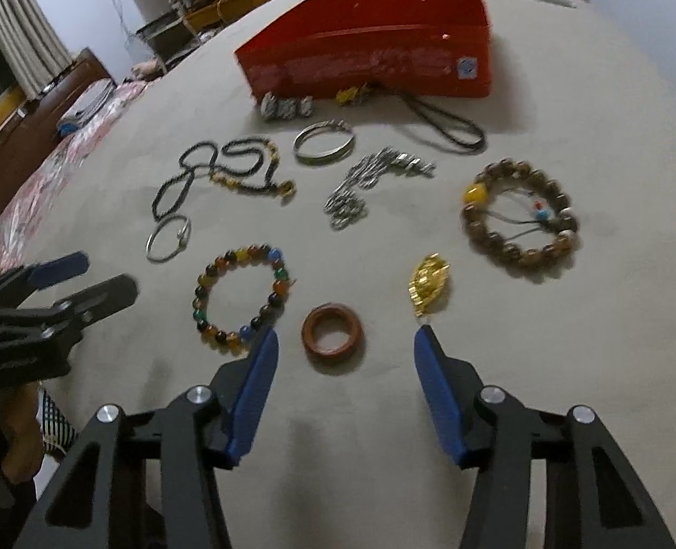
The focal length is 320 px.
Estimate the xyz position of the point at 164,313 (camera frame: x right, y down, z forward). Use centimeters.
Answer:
(-11.5, 2.7, 19.1)

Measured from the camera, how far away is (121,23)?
5.658 feet

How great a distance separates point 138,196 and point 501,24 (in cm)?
53.3

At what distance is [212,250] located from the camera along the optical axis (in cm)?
20.8

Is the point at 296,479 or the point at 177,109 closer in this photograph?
the point at 296,479

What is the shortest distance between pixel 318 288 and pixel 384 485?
0.106 m

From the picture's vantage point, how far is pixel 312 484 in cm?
12.3

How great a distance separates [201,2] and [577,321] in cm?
346.5

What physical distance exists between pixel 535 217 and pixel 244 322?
17.7 cm

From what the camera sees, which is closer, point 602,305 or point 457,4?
point 602,305

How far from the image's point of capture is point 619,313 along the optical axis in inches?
4.75

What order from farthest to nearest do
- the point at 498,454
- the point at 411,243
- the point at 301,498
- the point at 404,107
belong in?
the point at 404,107
the point at 411,243
the point at 301,498
the point at 498,454

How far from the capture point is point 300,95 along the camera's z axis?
0.284 metres

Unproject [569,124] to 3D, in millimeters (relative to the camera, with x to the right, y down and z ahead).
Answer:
(191, -120, 193)

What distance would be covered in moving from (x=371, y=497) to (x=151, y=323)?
17.0cm

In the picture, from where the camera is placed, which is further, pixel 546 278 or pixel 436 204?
pixel 436 204

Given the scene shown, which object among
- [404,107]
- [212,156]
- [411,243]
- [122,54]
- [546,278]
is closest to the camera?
[546,278]

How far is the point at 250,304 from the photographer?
17.8 cm

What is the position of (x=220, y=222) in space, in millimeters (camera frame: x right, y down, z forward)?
(-85, -36, 220)

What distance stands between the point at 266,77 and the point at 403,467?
0.333 meters

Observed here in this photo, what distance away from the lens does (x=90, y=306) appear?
124mm

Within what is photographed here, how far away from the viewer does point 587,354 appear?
0.387 feet

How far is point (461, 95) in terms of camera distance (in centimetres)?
23.5
